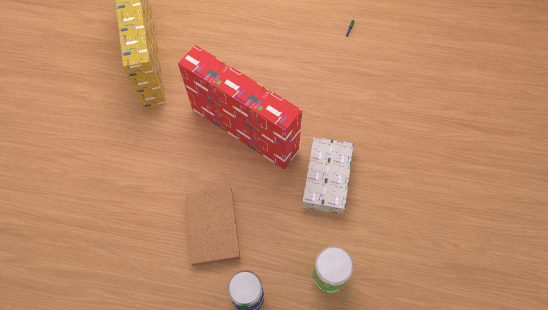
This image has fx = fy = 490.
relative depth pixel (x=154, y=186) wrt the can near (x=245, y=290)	22.0 cm.
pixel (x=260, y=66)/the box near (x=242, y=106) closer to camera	The box near (x=242, y=106).
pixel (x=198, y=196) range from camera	109.5 cm.
